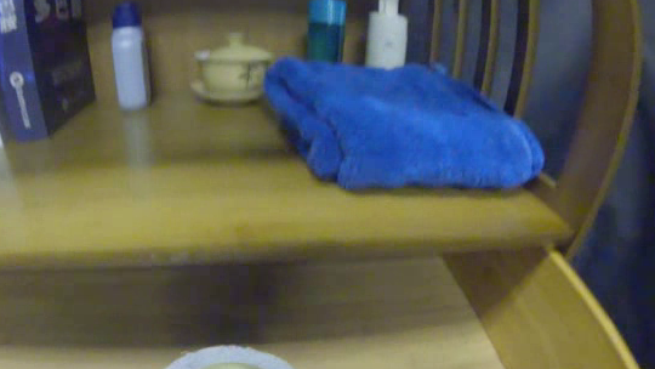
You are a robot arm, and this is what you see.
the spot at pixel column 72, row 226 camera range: 17.8 cm
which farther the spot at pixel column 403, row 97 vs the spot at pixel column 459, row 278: The spot at pixel column 459, row 278
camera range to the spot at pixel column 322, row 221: 20.8 cm
